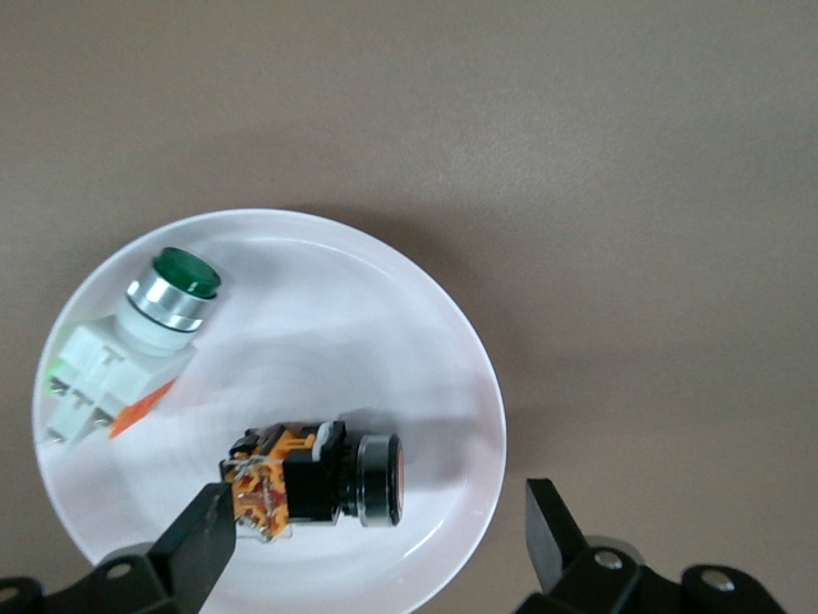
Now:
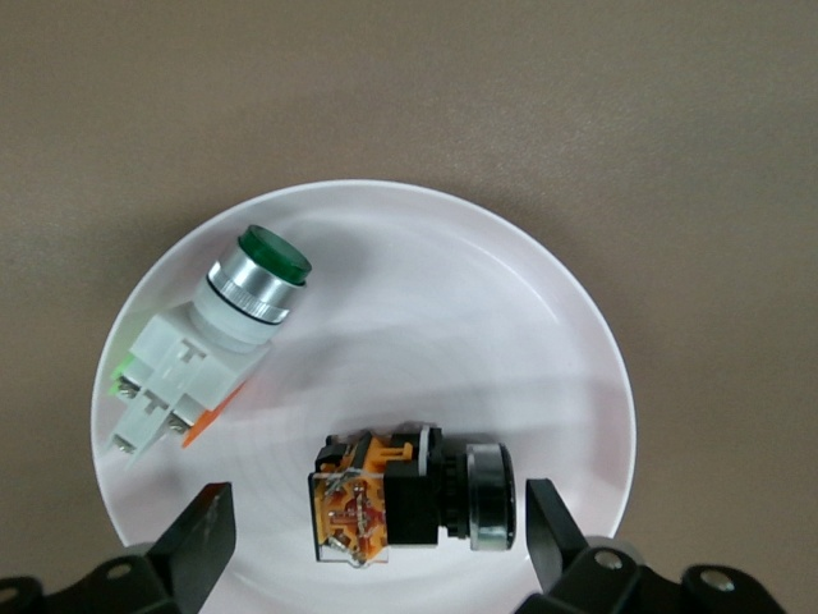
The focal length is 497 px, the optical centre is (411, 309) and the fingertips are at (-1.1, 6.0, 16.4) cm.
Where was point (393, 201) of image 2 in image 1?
[293, 226]
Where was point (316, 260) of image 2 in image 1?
[230, 275]
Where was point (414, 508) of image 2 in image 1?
[311, 490]
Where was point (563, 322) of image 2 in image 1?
[446, 330]
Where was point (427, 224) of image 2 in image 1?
[326, 245]
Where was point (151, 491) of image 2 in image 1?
[90, 479]
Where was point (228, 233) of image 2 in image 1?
[149, 253]
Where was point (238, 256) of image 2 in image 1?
[151, 275]
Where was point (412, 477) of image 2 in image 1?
[306, 463]
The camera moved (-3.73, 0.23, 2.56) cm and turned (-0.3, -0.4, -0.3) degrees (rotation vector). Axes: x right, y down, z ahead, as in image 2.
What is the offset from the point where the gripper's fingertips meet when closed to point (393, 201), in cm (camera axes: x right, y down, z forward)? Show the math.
In image 1: (293, 226)
Lens distortion: small
Without the rotation = (293, 226) rotated by (0.3, 0.4, 0.3) degrees = (297, 223)
Disparity in x = 297 - 393 = -96 px
Pixels from centre = 297 - 411 = -114 px
Depth = (focal length · move right - pixels from centre · move ahead) / disparity = (497 · (-3.73) - (-114) · 2.56) / (-96) = (-1853.81 - (-291.84)) / (-96) = -1561.97 / (-96) = 16.3 cm
Right of the camera = (x - centre x) · depth / focal length = (393 - 411) · 16.3 / 497 = -0.6 cm
Down from the camera = (y - centre y) · depth / focal length = (201 - 309) · 16.3 / 497 = -3.5 cm
Offset = (right, down, depth) - fingertips = (-0.6, -3.5, 16.3) - (-1.1, 6.0, 16.4) = (0.5, -9.5, -0.1) cm
Between the fingers? no
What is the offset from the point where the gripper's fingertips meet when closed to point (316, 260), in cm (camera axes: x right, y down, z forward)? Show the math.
In image 1: (230, 275)
Lens distortion: small
Without the rotation = (230, 275) rotated by (0.3, 0.4, 0.3) degrees = (234, 272)
Disparity in x = 234 - 316 = -82 px
Pixels from centre = 234 - 411 = -177 px
Depth = (focal length · move right - pixels from centre · move ahead) / disparity = (497 · (-3.73) - (-177) · 2.56) / (-82) = (-1853.81 - (-453.12)) / (-82) = -1400.69 / (-82) = 17.1 cm
Right of the camera = (x - centre x) · depth / focal length = (316 - 411) · 17.1 / 497 = -3.3 cm
Down from the camera = (y - centre y) · depth / focal length = (260 - 309) · 17.1 / 497 = -1.7 cm
Offset = (right, down, depth) - fingertips = (-3.3, -1.7, 17.1) - (-1.1, 6.0, 16.4) = (-2.2, -7.7, 0.7) cm
Between the fingers? no
